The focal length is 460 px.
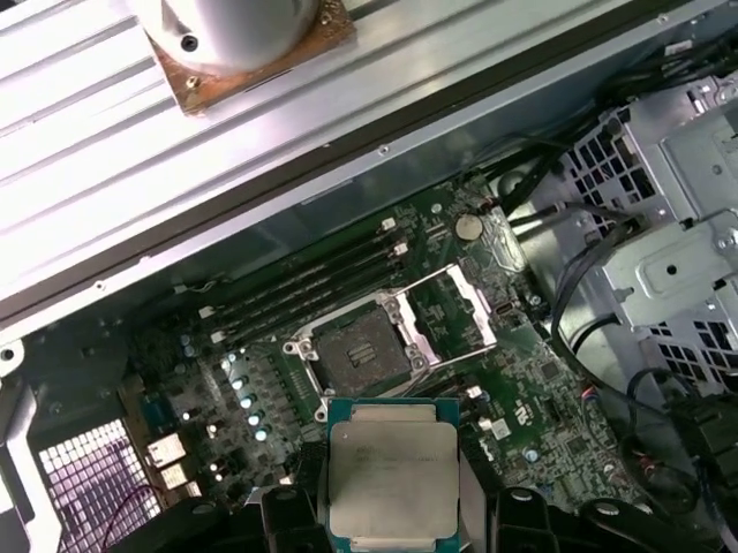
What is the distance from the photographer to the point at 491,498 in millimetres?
114

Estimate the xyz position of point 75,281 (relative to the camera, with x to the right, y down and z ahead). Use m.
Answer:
(-0.127, 0.000, 0.197)

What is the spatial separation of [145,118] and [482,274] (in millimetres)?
302

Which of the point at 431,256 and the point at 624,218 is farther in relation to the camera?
the point at 431,256

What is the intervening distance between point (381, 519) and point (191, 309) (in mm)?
247

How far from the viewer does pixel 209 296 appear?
0.344m

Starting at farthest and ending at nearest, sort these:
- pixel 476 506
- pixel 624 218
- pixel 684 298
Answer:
pixel 624 218 > pixel 684 298 > pixel 476 506

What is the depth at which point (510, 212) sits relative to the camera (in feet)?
1.179

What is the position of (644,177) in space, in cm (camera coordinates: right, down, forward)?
(16.9, -6.3, 27.6)

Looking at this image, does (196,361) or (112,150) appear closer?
(196,361)

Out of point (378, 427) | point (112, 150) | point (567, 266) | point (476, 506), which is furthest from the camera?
point (112, 150)

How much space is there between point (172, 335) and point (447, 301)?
21.0cm

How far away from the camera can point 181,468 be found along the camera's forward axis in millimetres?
313

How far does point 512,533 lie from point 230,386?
281mm

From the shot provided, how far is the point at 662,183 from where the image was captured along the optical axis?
0.267m

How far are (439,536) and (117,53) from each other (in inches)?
16.92

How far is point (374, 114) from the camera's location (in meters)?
0.372

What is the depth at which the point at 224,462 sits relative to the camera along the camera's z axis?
13.19 inches

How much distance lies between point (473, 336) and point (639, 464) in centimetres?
15.1

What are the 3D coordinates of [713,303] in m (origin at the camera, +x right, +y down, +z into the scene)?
(0.204, 0.013, 0.267)

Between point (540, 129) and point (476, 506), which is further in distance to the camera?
point (540, 129)

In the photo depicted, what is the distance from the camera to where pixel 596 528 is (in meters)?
0.101

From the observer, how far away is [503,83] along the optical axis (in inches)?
7.85
